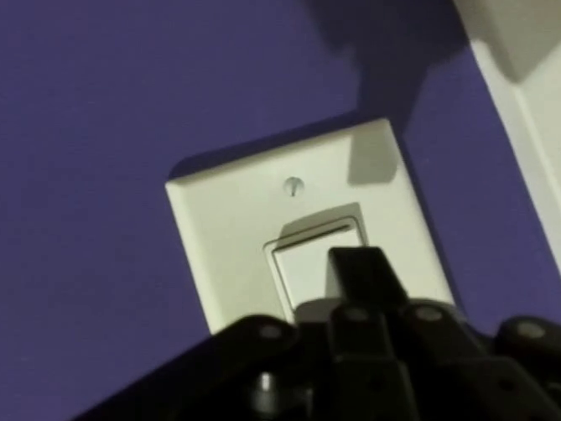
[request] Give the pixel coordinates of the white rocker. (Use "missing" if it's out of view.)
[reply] (x=304, y=268)
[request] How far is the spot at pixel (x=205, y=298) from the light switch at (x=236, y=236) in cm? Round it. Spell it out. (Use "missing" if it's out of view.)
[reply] two centimetres
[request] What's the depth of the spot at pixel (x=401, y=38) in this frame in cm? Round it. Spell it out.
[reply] twenty-two centimetres
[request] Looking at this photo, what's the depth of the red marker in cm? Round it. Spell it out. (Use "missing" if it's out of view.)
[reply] missing
